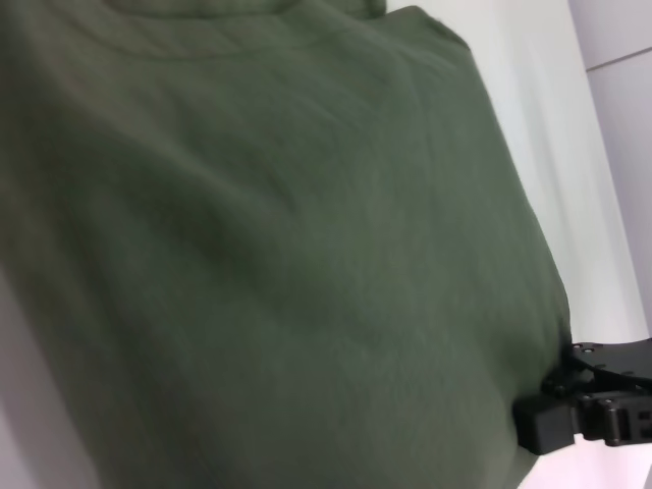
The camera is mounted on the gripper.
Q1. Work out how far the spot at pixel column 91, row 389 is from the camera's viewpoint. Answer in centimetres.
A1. 15 centimetres

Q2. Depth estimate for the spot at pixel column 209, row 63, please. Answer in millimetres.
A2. 196 millimetres

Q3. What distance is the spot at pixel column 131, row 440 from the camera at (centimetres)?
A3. 15 centimetres

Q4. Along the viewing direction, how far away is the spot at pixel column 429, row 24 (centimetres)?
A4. 33 centimetres

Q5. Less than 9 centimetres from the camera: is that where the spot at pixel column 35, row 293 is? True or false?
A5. false

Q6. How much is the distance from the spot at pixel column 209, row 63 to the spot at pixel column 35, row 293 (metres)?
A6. 0.09 metres

